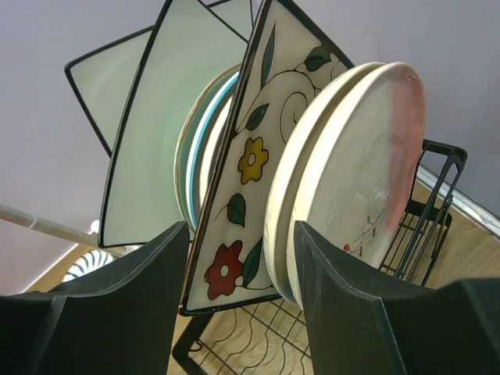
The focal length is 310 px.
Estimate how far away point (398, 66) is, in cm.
20.3
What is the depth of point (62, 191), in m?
0.731
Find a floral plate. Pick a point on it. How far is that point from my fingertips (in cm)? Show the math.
Where the fingertips would meet: pixel (239, 229), depth ≈ 14.9 cm
Floral plate: pixel (292, 60), depth ≈ 21.4 cm
Ahead = object depth - fingertip depth = 21.4 - 14.9 = 6.5 cm
Right of the fingertips ≈ 3.4 cm
Down from the fingertips ≈ -11.0 cm
Total distance = sqrt(ahead^2 + right^2 + down^2) = sqrt(6.5^2 + 3.4^2 + (-11.0)^2) = 13.2 cm
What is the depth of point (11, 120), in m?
0.584
